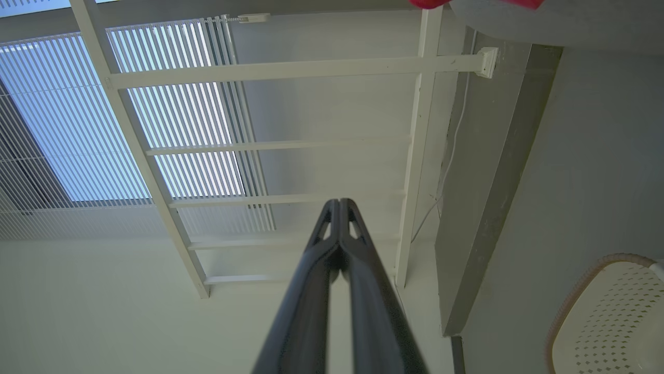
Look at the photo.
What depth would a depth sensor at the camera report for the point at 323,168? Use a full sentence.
From the viewpoint of this photo, the point at 323,168 is 109.7 cm away.
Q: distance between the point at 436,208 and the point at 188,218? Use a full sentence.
The Euclidean distance from the point at 436,208 to the point at 188,218 measures 107.1 cm.
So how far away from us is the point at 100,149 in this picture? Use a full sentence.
The depth of the point at 100,149 is 104.8 cm.
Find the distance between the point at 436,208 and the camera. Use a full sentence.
The depth of the point at 436,208 is 113.9 cm.
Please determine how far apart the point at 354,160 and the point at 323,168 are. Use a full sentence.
The real-world distance between the point at 354,160 and the point at 323,168 is approximately 13.5 cm.
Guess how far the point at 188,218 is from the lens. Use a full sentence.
The camera sees the point at 188,218 at a depth of 104.6 cm.
